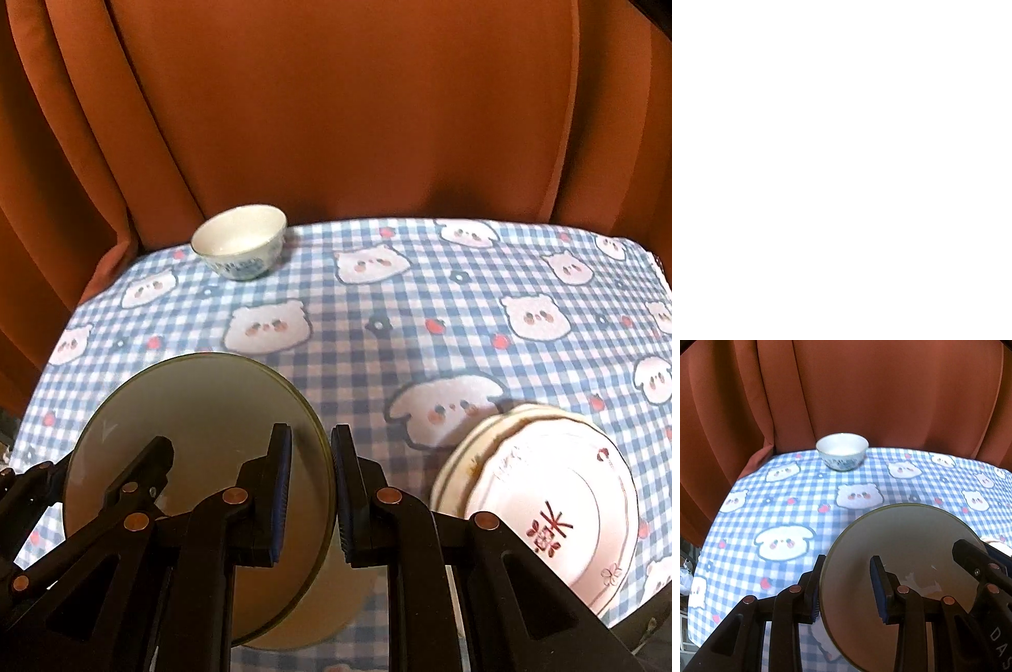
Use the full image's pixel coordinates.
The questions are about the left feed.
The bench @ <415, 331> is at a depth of 338 mm.
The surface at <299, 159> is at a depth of 399 mm.
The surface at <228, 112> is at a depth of 324 mm.
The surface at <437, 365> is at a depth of 309 mm.
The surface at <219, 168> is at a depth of 394 mm.
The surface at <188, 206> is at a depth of 431 mm.
